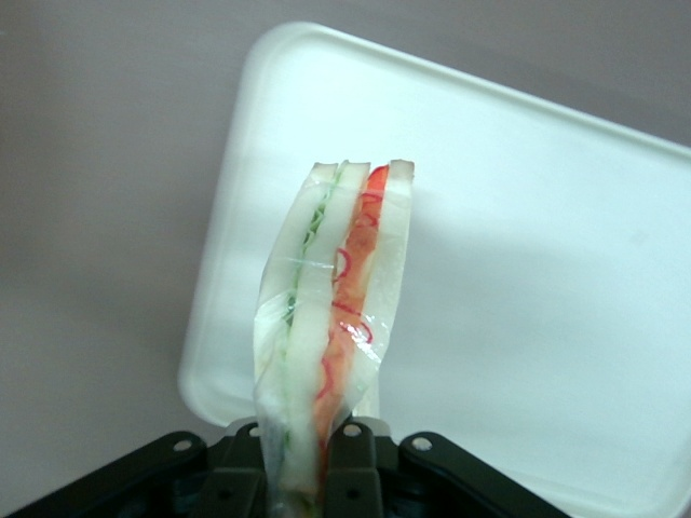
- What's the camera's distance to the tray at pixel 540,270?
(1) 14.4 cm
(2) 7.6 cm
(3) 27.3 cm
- 3
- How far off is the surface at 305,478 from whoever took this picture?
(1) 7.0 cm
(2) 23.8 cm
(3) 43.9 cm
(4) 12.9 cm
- 4
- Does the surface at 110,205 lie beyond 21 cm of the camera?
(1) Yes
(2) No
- 1
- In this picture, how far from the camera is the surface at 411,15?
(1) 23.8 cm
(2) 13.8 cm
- 1
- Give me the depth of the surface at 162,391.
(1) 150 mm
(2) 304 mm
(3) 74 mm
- 2
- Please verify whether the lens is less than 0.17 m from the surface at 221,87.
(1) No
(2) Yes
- 1
